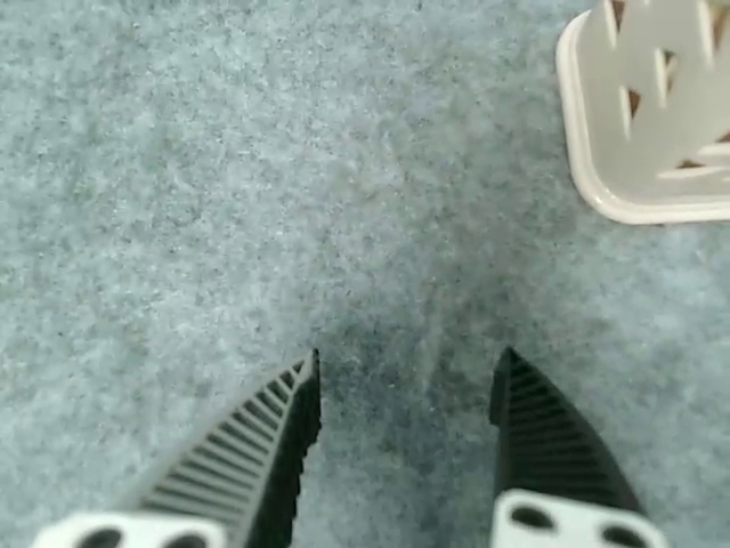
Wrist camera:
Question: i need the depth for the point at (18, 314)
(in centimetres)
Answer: 14.1 centimetres

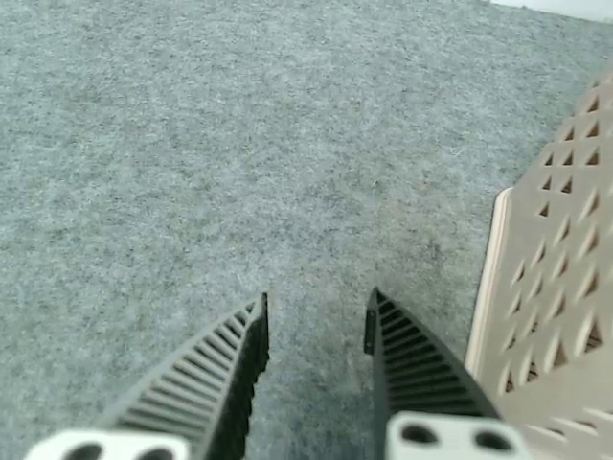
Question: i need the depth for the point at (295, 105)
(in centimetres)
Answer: 23.2 centimetres

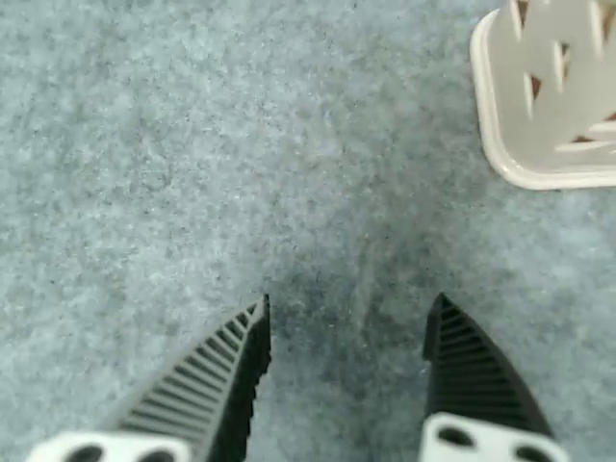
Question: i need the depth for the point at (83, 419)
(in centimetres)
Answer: 13.6 centimetres

